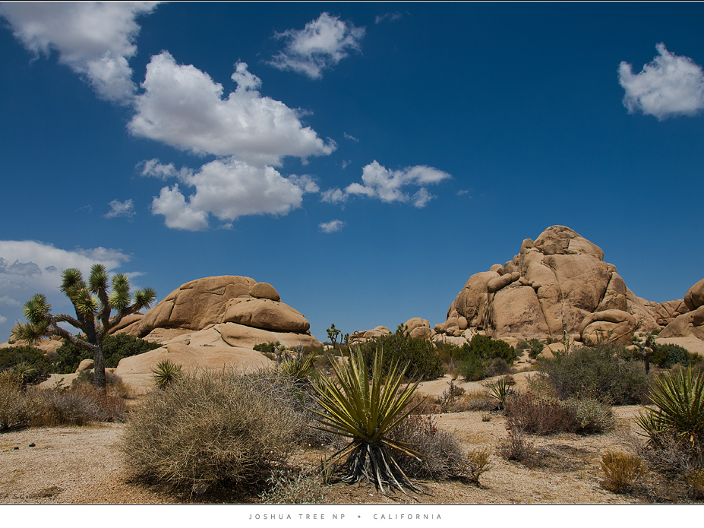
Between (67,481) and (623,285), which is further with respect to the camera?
(623,285)

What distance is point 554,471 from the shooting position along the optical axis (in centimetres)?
638

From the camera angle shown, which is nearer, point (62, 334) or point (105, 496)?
point (105, 496)

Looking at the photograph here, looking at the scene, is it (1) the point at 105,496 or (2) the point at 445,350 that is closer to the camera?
(1) the point at 105,496

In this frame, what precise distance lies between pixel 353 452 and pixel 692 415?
500 cm

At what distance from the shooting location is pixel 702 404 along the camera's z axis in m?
6.25

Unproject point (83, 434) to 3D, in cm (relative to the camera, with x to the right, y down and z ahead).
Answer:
(-556, 352, 876)

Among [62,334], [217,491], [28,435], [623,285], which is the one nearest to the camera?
[217,491]

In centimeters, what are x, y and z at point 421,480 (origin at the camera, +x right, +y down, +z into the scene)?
(91, 286, 564)

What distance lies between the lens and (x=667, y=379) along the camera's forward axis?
7054 millimetres

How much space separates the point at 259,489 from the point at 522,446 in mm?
4289

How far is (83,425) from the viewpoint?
9.81 meters

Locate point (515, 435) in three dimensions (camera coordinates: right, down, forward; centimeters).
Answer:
(284, 299, 748)

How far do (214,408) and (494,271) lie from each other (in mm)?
46225

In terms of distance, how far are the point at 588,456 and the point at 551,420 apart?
1353mm

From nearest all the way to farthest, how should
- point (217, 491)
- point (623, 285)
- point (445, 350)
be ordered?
point (217, 491) → point (445, 350) → point (623, 285)

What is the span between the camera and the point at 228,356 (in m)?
23.7

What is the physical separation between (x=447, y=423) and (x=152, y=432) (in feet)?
21.9

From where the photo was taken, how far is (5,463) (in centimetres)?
641

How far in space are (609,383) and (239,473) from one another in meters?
10.7

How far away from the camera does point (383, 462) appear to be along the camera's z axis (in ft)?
17.4

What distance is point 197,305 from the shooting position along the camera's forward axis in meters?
42.8

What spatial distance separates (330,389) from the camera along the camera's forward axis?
216 inches
